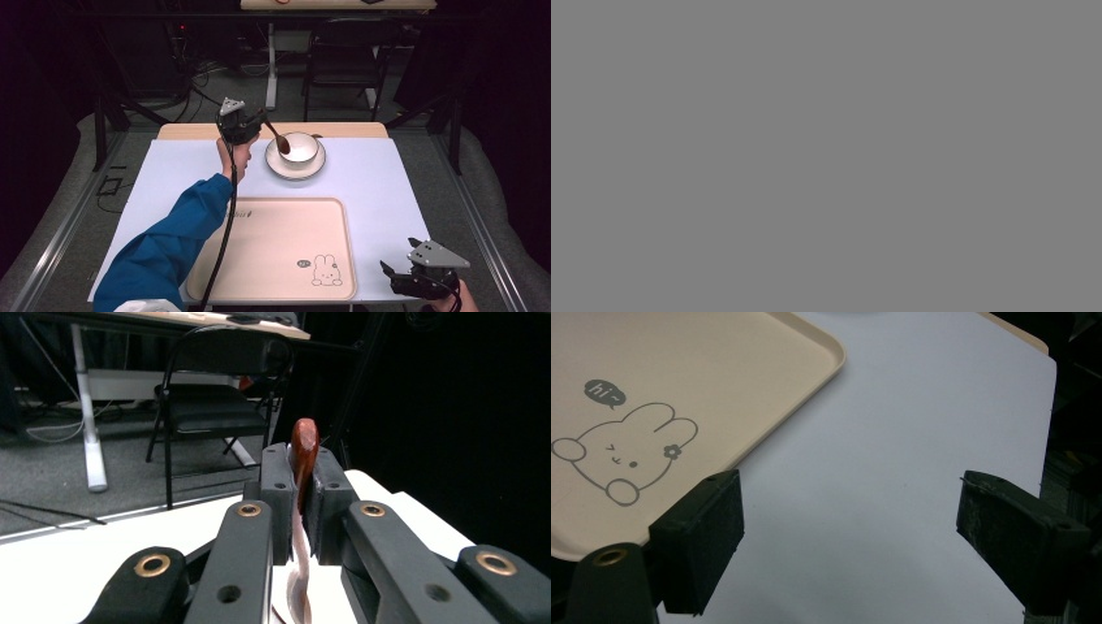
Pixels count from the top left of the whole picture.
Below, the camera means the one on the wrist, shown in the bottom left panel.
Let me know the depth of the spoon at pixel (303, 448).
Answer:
It's about 93mm away.
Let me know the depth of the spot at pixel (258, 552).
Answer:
It's about 60mm away.
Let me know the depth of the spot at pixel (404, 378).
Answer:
It's about 1110mm away.
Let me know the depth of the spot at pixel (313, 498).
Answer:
It's about 90mm away.
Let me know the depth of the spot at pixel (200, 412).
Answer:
It's about 1050mm away.
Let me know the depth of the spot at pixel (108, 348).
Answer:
It's about 1361mm away.
